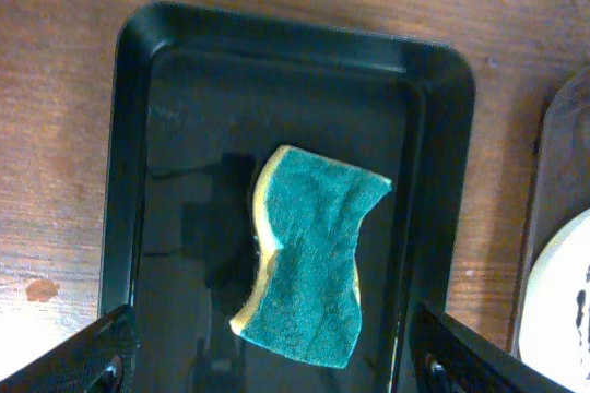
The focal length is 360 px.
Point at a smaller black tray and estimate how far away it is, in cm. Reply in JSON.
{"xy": [237, 83], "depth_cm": 21.7}
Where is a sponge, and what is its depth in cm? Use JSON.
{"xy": [298, 318], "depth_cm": 19.6}
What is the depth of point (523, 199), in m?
0.246
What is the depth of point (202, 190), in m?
0.221
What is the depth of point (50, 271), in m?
0.215
